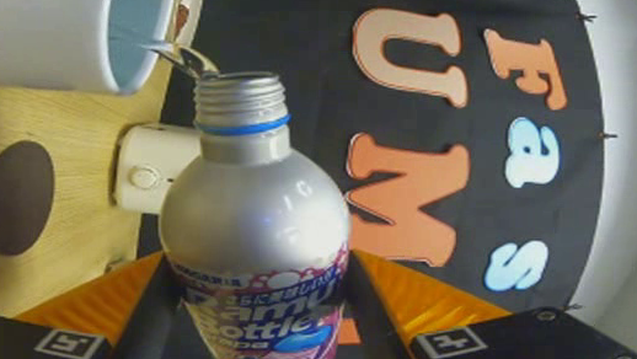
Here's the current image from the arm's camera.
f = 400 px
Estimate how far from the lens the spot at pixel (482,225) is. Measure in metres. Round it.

0.93 metres

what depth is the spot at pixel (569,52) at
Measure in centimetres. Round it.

99 centimetres

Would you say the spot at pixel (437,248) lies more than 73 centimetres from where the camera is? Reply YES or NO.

YES

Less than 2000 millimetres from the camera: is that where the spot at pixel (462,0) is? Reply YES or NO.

YES

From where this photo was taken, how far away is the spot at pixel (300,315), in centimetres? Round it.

13 centimetres

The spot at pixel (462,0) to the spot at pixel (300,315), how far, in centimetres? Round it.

102 centimetres

